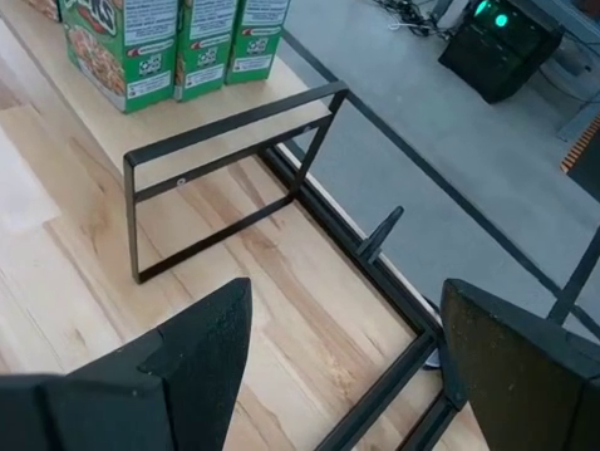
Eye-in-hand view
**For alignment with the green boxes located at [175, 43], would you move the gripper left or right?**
Left for the green boxes located at [175, 43].

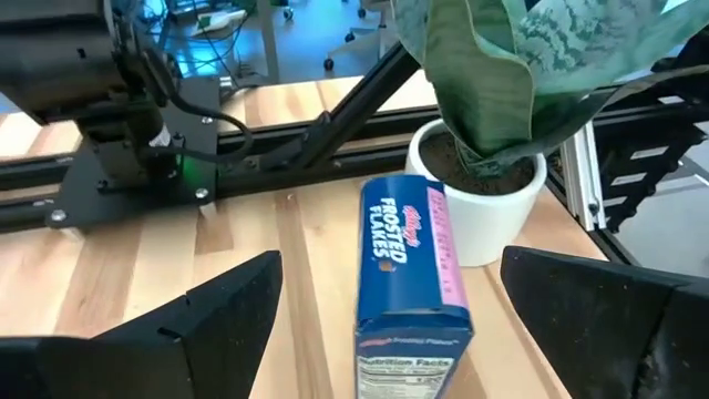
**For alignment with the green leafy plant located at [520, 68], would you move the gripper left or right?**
Right for the green leafy plant located at [520, 68].

